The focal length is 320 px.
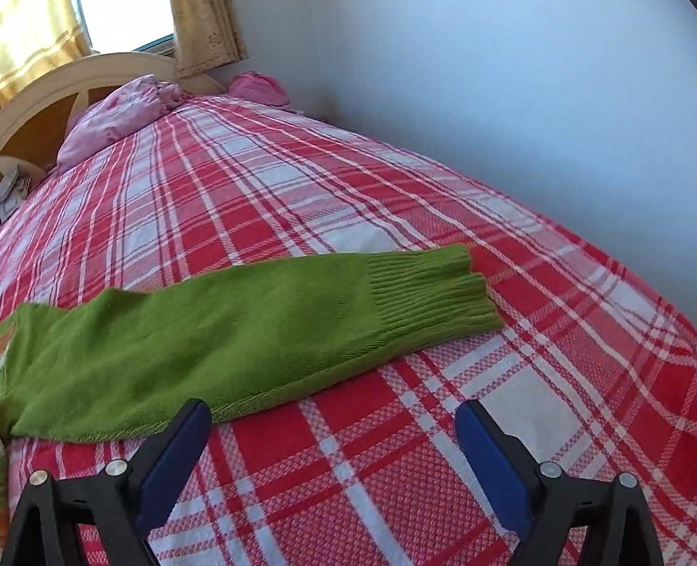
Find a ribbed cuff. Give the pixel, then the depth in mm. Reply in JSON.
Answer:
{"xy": [431, 292], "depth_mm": 174}

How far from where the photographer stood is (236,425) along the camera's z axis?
13.1 centimetres

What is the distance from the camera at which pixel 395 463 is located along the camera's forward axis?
113 mm

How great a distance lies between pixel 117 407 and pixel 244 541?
108 mm

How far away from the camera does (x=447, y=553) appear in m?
0.08

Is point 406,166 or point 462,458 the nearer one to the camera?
point 462,458

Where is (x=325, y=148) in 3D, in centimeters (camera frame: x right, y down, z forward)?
(-2.9, -18.6, 40.5)

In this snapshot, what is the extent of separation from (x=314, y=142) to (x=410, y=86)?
108.0 cm

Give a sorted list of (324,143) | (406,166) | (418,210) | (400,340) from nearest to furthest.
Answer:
(400,340) → (418,210) → (406,166) → (324,143)

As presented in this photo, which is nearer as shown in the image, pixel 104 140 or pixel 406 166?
pixel 406 166

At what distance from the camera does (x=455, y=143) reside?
3.846ft

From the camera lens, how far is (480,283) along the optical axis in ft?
0.57

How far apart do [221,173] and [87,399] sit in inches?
12.46

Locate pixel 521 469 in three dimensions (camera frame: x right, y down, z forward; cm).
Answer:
(4.6, 4.7, 6.2)

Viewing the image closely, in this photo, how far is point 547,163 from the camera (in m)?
0.84

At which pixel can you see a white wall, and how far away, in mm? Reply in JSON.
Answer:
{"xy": [534, 87], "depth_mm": 724}

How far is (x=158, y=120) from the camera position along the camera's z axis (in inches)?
36.10

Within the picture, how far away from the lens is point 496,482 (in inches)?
2.71

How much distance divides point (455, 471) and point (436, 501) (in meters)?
0.01
